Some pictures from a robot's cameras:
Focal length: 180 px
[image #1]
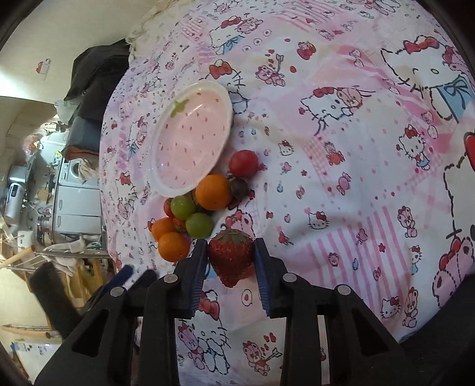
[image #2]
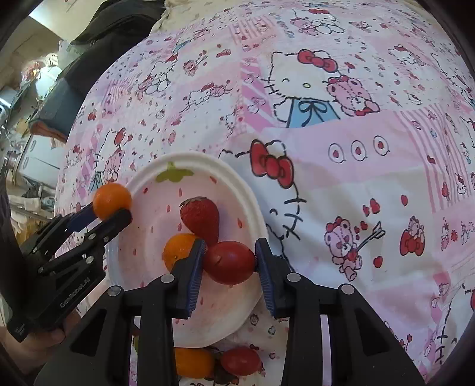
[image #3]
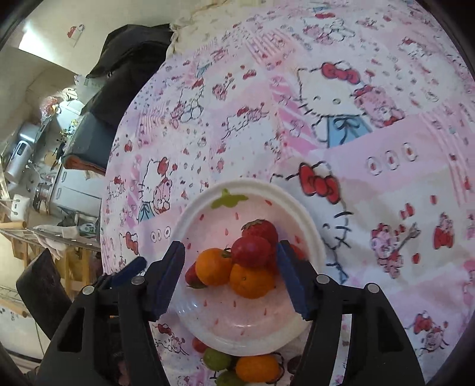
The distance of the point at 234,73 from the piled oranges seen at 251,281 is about 0.34 meters.
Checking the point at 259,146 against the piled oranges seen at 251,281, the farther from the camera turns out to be the point at 259,146.
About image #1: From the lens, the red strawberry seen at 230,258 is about 0.11 meters away.
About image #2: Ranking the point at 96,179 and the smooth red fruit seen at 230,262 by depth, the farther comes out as the point at 96,179.
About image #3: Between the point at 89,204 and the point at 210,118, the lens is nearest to the point at 210,118.
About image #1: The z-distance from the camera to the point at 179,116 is 0.31 meters.
